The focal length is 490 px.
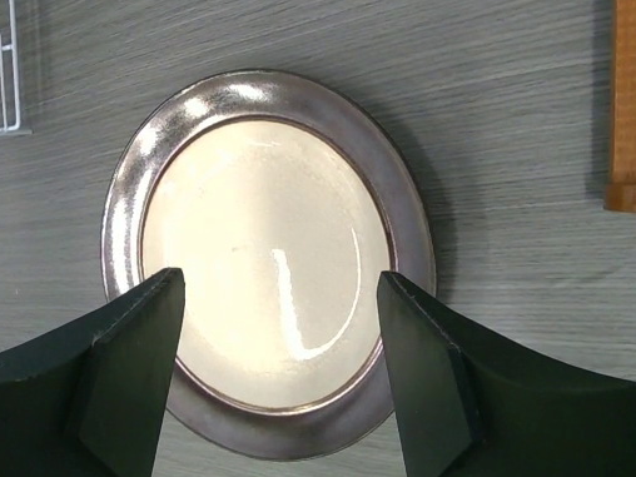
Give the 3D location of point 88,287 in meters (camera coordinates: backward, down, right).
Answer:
(-0.376, 0.038, -0.181)

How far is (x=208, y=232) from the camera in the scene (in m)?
0.296

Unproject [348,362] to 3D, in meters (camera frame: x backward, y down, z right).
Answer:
(-0.278, 0.069, 0.017)

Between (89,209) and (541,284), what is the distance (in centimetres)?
31.3

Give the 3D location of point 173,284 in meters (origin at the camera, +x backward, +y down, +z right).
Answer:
(-0.133, 0.013, -0.040)

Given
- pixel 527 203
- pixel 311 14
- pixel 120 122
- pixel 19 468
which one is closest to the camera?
pixel 19 468

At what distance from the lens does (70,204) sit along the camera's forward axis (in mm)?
375

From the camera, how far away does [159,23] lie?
0.322 m

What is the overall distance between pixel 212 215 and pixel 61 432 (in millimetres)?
228

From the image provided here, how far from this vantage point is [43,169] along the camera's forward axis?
386 mm

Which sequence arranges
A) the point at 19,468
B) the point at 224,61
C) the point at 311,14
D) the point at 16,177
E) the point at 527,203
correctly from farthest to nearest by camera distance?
the point at 16,177
the point at 224,61
the point at 311,14
the point at 527,203
the point at 19,468

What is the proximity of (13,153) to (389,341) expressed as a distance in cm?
39.9

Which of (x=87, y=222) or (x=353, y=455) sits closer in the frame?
(x=353, y=455)

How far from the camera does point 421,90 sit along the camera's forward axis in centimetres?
25.7

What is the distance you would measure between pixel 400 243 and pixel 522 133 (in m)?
0.079

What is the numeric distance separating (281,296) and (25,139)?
0.883ft

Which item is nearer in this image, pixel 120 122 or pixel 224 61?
pixel 224 61

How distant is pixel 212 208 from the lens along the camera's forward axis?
0.292m

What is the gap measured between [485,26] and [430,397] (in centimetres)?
20.6

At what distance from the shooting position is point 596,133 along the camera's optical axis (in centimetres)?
22.8

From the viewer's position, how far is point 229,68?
303 millimetres

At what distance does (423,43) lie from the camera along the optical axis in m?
0.254

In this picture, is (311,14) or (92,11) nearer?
(311,14)
